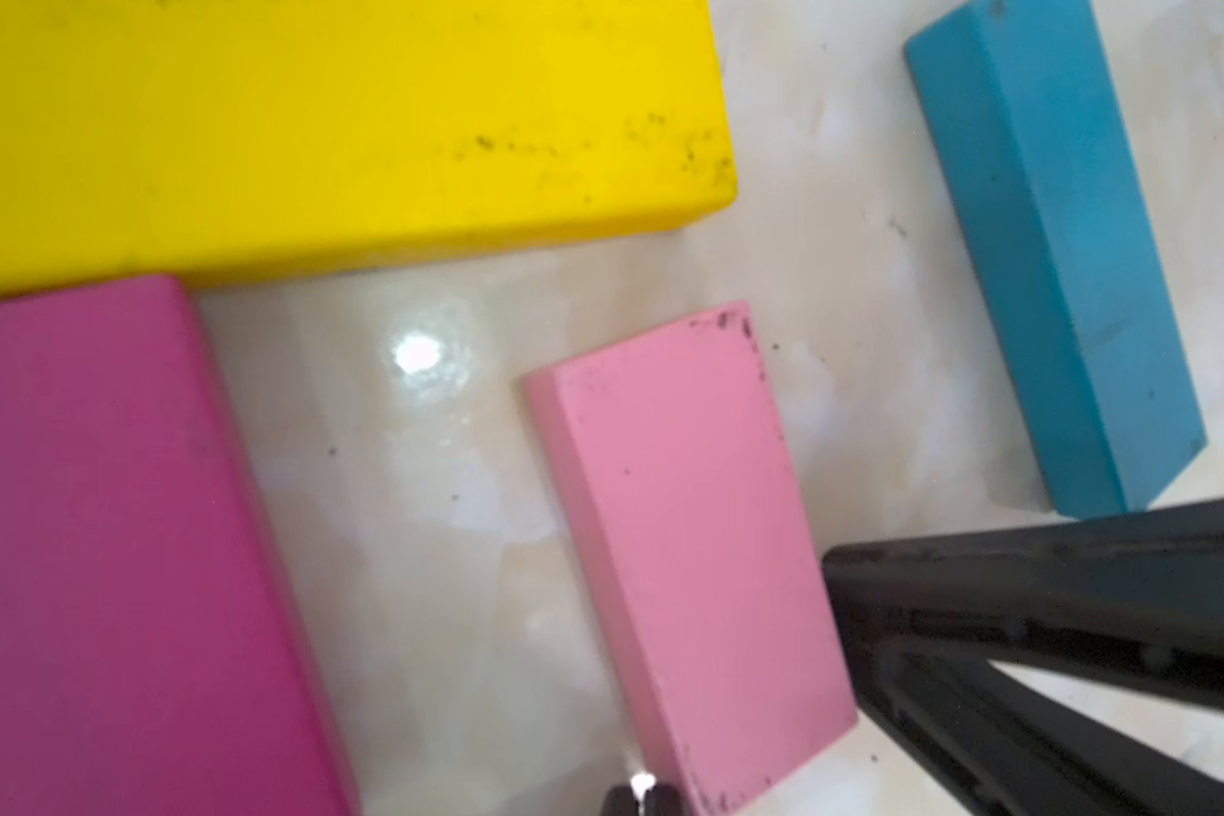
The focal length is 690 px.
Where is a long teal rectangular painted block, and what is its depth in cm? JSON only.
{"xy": [1011, 69], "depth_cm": 10.7}
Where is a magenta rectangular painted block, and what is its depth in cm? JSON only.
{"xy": [17, 440], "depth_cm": 5.8}
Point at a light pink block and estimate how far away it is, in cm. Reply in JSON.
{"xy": [657, 414], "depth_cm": 8.2}
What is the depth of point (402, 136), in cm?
6.9
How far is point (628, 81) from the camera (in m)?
0.079
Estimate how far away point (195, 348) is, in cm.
6.4
